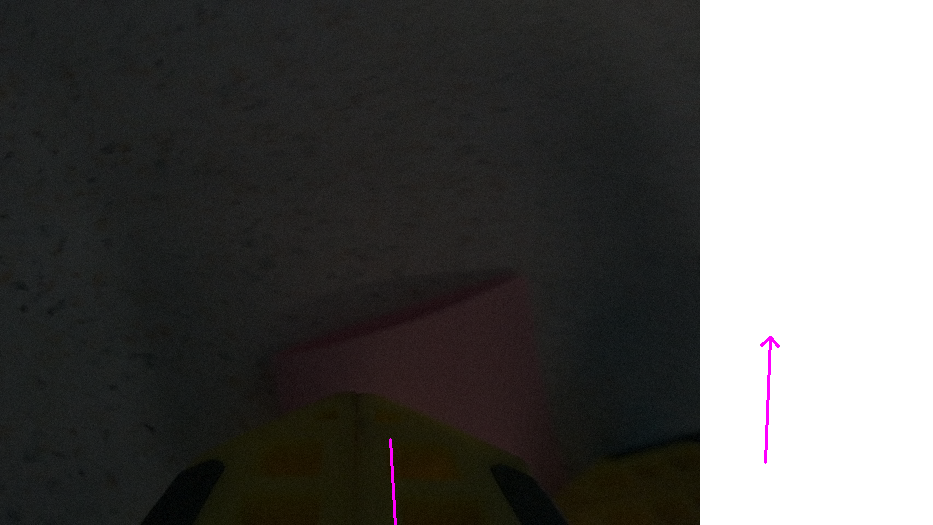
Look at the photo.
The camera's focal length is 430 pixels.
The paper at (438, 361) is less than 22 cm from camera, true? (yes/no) Yes
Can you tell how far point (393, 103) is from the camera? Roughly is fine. Point (393, 103) lies at roughly 14 cm from the camera.
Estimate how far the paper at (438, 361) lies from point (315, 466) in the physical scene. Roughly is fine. The distance separating point (315, 466) and the paper at (438, 361) is roughly 6 cm.
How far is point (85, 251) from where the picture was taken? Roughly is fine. Looking through the camera, point (85, 251) is about 10 cm away.
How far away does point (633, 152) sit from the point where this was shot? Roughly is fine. From where the picture was taken, point (633, 152) is about 20 cm away.
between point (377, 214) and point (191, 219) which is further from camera Between point (377, 214) and point (191, 219), the object deeper in the scene is point (377, 214).
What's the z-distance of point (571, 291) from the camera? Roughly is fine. Seen from the camera, point (571, 291) lies at a depth of 17 cm.
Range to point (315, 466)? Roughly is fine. Relative to the camera, point (315, 466) sits at a depth of 7 cm.
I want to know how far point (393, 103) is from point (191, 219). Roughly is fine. A straight line from point (393, 103) to point (191, 219) would be 8 cm long.
